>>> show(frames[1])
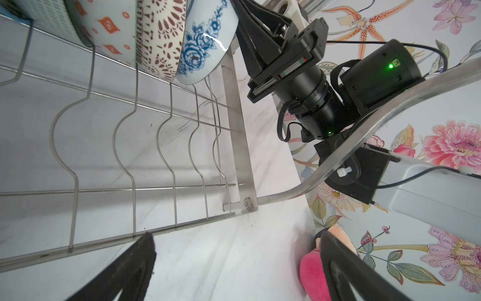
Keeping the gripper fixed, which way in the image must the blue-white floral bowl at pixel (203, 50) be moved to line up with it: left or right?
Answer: right
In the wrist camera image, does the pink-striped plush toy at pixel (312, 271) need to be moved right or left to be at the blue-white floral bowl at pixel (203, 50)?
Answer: left
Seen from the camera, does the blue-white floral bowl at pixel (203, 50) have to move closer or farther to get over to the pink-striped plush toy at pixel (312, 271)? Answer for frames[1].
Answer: farther
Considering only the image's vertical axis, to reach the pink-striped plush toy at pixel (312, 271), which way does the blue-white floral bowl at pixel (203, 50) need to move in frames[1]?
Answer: down
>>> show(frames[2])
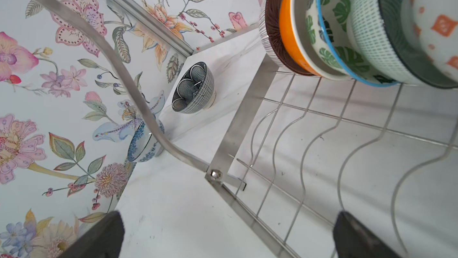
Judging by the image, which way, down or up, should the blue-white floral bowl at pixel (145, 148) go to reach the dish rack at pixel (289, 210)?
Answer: down
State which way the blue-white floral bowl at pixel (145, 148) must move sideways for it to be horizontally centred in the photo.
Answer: right
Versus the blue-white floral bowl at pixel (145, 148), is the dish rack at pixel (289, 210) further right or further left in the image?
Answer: right
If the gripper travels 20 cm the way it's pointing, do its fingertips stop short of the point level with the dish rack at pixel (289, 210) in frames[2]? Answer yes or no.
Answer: no
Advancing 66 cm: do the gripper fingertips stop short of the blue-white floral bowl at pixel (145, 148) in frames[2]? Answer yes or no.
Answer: no
